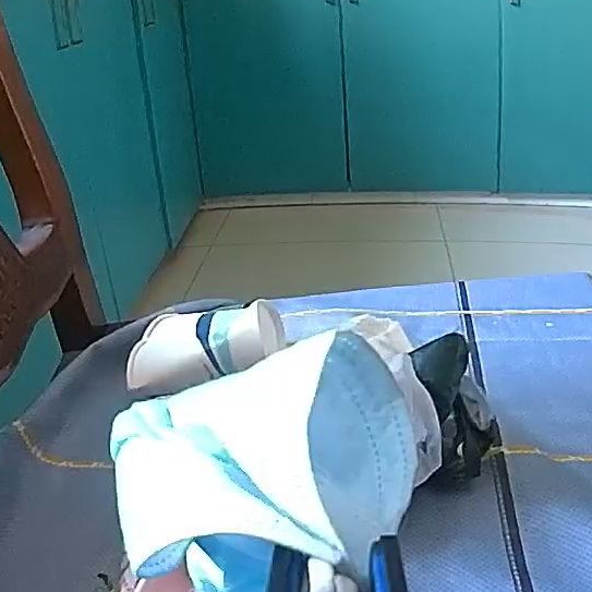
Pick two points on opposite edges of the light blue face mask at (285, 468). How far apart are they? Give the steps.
True size ≈ 6.3 cm
Edge pixels: (118, 499), (414, 445)
Size in the image = √((414 − 118)² + (499 − 445)²) = 301 px
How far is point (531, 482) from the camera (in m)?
0.33
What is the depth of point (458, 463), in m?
0.32
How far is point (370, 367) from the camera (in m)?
0.14
